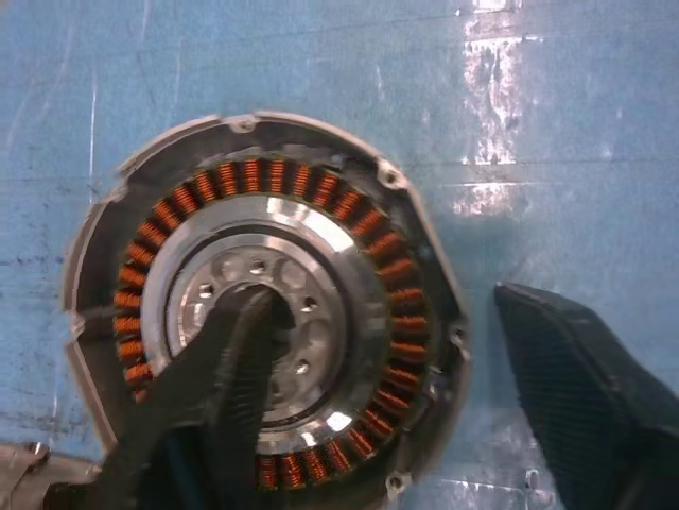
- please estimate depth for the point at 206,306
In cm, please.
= 10.6
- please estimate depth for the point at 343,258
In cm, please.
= 9.9
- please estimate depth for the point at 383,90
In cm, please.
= 11.5
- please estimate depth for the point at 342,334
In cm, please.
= 10.0
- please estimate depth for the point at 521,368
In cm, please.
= 9.3
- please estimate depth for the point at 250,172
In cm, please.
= 10.2
